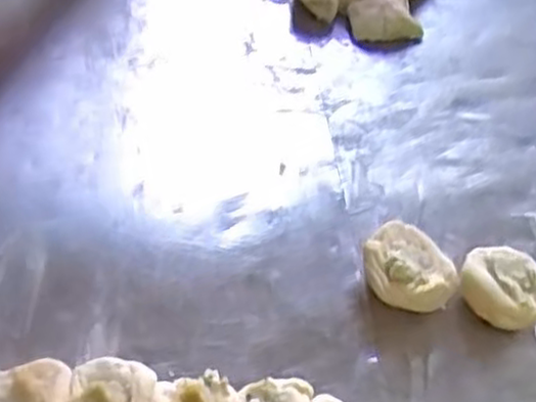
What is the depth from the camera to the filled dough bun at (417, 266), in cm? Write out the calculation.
Edges: (363, 268), (456, 268)
Physical span across the line of sight ≈ 5.4 cm
Span in the image = 456 − 363 = 93 px
Focal length ≈ 740 px
Depth = focal length × physical span ÷ span in the image = 740 × 5.4 ÷ 93 = 43.0 cm
